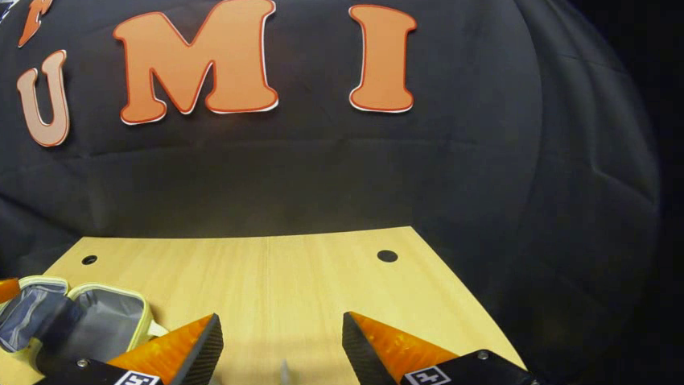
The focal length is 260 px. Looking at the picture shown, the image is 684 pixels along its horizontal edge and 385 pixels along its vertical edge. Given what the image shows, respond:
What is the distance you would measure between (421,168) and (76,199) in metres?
1.02

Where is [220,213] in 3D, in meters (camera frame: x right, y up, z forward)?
(-0.318, -0.061, 0.627)

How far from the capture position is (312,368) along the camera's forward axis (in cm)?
33.0

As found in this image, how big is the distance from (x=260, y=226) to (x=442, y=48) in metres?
0.74

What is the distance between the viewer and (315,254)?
64.6 cm

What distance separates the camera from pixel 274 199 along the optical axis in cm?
64.6

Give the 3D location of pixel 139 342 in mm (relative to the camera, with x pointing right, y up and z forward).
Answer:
(-299, -275, 247)

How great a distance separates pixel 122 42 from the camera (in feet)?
1.03

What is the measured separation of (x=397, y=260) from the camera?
2.125ft

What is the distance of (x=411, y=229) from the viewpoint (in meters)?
0.81

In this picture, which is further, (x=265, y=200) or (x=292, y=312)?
(x=265, y=200)

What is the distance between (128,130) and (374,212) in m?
0.70

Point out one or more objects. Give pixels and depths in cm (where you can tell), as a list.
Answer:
- suitcase (68, 323)
- tube (287, 380): 29.9 cm

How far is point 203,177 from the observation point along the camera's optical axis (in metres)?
0.56

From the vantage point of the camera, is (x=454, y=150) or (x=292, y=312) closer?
(x=292, y=312)

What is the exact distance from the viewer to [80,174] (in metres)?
0.43

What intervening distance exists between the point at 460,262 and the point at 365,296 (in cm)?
53.1

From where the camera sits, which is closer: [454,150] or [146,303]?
[146,303]
